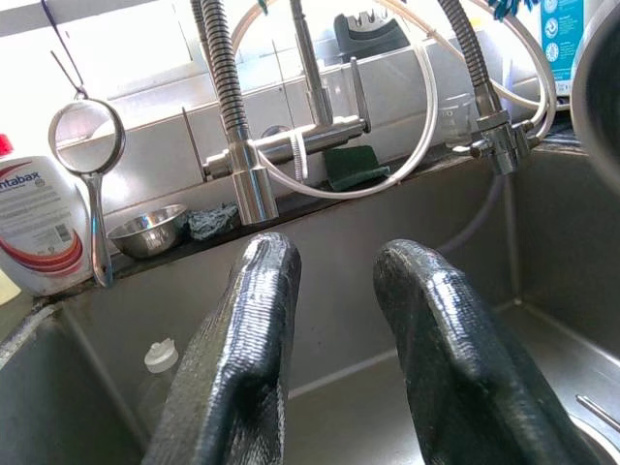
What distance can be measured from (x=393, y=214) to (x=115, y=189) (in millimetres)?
316

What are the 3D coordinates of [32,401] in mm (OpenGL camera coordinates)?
(-222, -134, -308)

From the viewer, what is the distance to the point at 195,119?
43.6 cm

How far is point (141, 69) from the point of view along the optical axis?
498 millimetres

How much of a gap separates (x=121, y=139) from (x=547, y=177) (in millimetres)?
453

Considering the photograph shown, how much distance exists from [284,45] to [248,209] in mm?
272

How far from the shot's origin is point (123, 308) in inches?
16.01

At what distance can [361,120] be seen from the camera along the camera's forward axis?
0.441 metres

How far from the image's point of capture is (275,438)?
63 mm

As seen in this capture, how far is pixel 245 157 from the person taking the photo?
0.774 feet

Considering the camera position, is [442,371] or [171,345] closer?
[442,371]

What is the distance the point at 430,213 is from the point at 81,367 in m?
0.413

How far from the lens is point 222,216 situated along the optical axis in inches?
16.49

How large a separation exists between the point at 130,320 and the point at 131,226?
100 mm

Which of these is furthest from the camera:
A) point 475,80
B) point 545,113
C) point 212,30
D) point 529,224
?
point 529,224

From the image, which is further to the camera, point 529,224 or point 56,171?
point 529,224

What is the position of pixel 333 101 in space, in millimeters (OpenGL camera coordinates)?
(25, 150, -444)

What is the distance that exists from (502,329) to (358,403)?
44.1 cm

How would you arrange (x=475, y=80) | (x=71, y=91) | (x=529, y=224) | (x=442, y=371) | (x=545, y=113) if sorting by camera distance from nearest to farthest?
1. (x=442, y=371)
2. (x=475, y=80)
3. (x=545, y=113)
4. (x=71, y=91)
5. (x=529, y=224)

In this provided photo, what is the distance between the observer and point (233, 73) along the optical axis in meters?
0.231

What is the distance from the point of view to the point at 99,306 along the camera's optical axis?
0.400 metres

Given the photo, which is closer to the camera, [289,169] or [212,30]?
[212,30]

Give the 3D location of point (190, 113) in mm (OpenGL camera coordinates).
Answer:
(-136, 133, -434)
